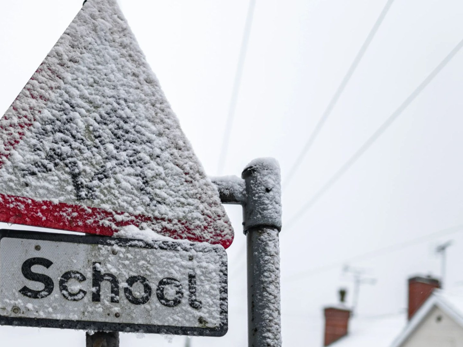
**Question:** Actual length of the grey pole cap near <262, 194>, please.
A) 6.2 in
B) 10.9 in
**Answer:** A

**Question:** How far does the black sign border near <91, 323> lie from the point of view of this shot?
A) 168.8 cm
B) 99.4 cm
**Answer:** A

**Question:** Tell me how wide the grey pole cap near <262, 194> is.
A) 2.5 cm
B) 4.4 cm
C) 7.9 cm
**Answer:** C

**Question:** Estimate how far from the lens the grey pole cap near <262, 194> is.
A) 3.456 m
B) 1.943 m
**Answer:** B

